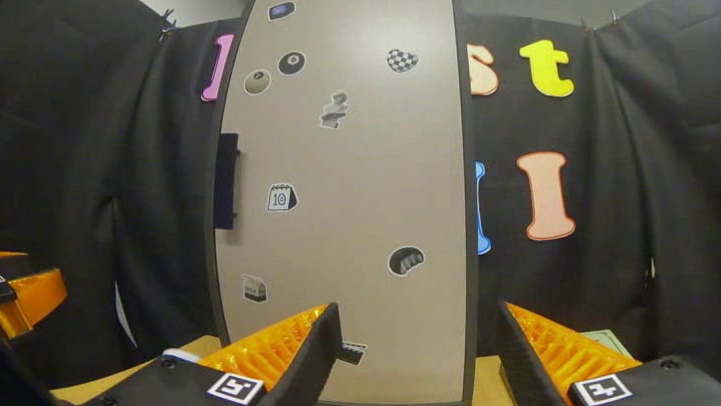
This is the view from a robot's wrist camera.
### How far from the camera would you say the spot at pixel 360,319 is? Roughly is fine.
approximately 40cm

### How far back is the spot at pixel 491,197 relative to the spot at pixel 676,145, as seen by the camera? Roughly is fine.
approximately 43cm

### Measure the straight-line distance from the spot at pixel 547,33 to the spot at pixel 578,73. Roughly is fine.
approximately 23cm

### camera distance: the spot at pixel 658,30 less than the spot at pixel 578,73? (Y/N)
Y

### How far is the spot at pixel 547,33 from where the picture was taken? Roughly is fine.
approximately 90cm

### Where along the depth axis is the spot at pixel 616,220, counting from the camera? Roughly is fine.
approximately 73cm

